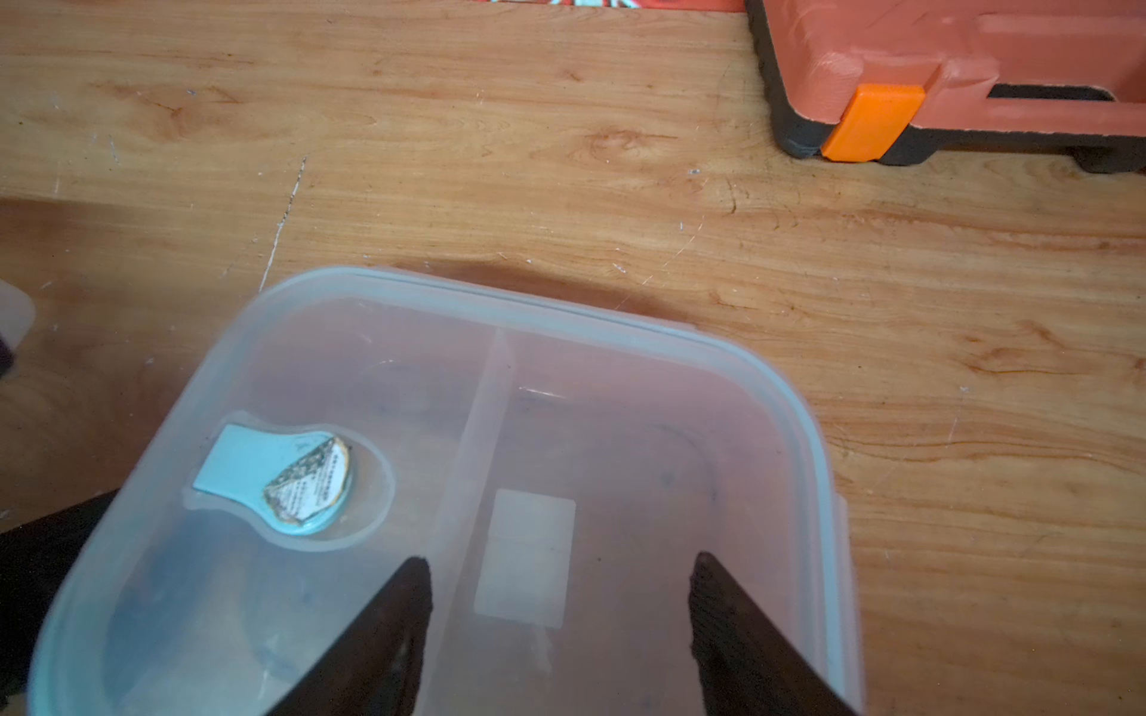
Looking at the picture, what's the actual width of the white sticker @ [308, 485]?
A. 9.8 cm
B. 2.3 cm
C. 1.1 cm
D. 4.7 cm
B. 2.3 cm

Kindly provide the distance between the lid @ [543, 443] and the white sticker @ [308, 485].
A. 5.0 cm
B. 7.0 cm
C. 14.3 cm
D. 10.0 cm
D. 10.0 cm

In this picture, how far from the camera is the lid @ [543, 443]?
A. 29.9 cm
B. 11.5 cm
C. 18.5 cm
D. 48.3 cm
C. 18.5 cm

